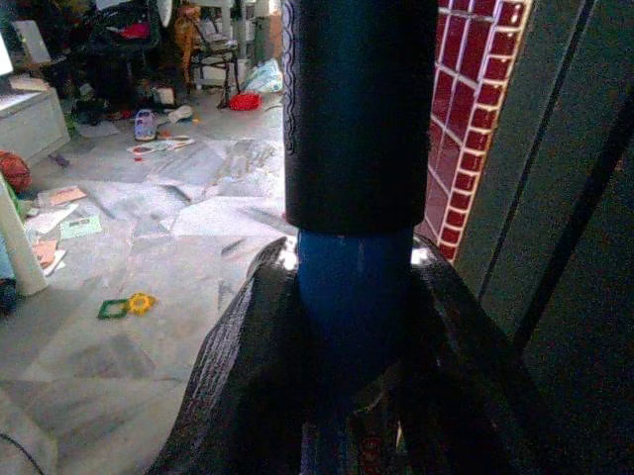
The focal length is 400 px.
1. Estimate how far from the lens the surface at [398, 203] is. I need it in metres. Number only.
0.065
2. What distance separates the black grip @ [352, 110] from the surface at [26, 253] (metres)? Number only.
1.357
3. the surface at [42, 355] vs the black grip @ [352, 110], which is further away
surface at [42, 355]
